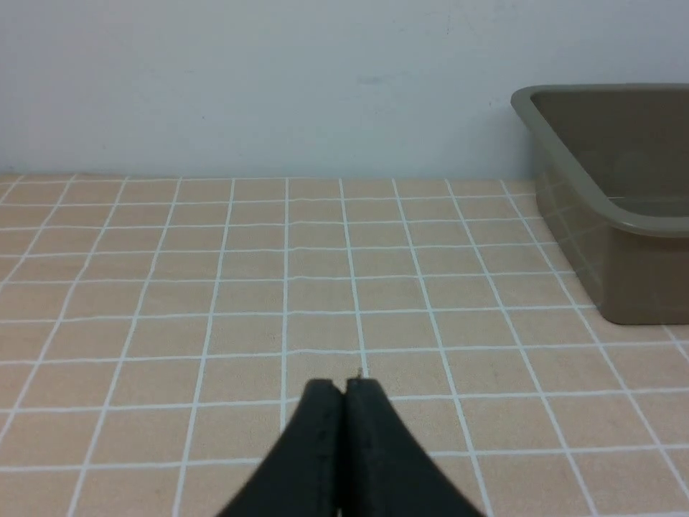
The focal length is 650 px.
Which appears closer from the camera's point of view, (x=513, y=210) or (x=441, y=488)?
(x=441, y=488)

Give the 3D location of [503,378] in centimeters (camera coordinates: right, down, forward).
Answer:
(8.9, 6.7, 36.4)

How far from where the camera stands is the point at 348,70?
1.758 ft

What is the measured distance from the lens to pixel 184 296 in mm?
426

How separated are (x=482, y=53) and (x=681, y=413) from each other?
0.316 metres

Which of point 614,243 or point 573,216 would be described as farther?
point 573,216

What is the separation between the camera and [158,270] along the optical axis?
45.0 centimetres

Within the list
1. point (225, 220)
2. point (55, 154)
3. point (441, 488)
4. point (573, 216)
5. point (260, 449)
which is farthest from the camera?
point (55, 154)

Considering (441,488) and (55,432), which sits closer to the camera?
(441,488)

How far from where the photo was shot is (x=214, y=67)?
0.534 metres

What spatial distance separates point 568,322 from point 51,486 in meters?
0.304

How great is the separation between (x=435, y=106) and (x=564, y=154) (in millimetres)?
175

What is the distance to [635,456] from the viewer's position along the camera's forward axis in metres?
0.321

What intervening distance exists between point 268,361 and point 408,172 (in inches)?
10.78

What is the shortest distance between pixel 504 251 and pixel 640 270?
4.85 inches

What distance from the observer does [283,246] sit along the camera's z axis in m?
0.481

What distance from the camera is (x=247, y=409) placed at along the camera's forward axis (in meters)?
0.341

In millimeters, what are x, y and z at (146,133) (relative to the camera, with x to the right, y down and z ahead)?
(-173, -109, 566)

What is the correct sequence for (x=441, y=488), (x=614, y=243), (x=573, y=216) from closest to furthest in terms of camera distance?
(x=441, y=488) → (x=614, y=243) → (x=573, y=216)

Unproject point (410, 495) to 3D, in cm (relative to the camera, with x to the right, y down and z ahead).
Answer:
(0.8, 2.9, 7.8)

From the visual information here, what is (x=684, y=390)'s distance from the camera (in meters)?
0.360

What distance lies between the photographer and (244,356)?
37.6 centimetres

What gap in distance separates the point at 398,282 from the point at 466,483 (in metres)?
0.166
